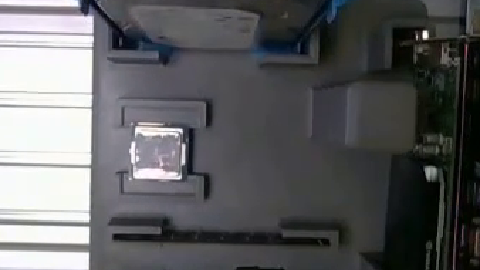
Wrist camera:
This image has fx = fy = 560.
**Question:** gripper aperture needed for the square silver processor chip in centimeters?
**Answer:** Around 3.5cm, I'd say.

